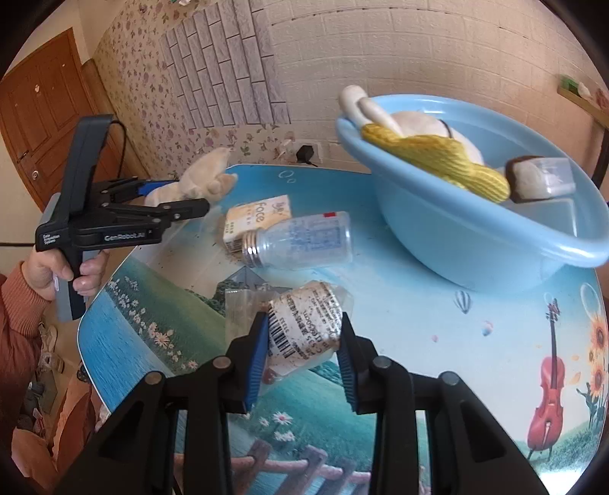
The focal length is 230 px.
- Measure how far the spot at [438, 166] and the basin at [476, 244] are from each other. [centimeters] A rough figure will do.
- 4 centimeters
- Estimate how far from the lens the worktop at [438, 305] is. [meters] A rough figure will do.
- 0.14 meters
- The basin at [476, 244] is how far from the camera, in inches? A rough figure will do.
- 4 inches
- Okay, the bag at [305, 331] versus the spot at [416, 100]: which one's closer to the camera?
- The bag at [305, 331]
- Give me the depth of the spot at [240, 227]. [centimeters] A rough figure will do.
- 20 centimeters
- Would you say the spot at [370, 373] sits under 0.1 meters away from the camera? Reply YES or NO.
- YES
